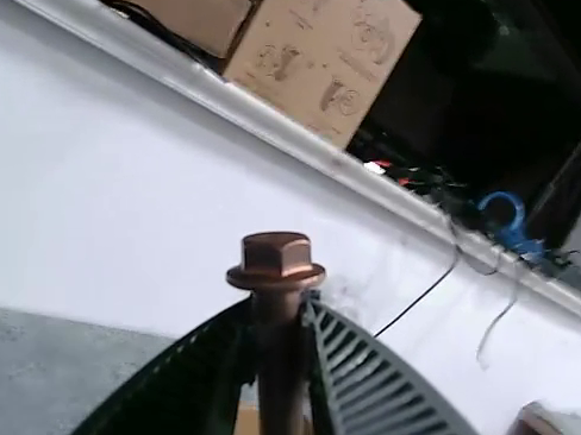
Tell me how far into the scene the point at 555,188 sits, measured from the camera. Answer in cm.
94.9 centimetres.
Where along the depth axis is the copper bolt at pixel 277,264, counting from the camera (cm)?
12.0 centimetres.
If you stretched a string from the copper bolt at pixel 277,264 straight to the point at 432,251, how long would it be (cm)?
68.8 centimetres.
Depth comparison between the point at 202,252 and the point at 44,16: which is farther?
The point at 202,252.
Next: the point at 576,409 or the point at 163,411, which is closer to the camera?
The point at 163,411.
